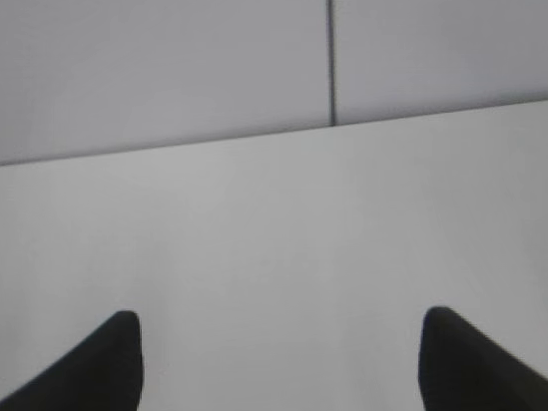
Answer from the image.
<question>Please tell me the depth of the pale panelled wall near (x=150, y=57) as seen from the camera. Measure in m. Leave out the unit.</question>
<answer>0.340</answer>
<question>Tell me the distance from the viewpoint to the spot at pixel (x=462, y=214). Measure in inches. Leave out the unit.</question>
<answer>12.8</answer>
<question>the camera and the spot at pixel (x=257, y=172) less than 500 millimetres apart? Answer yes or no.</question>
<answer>yes</answer>
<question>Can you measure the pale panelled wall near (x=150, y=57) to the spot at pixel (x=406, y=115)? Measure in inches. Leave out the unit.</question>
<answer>7.9</answer>
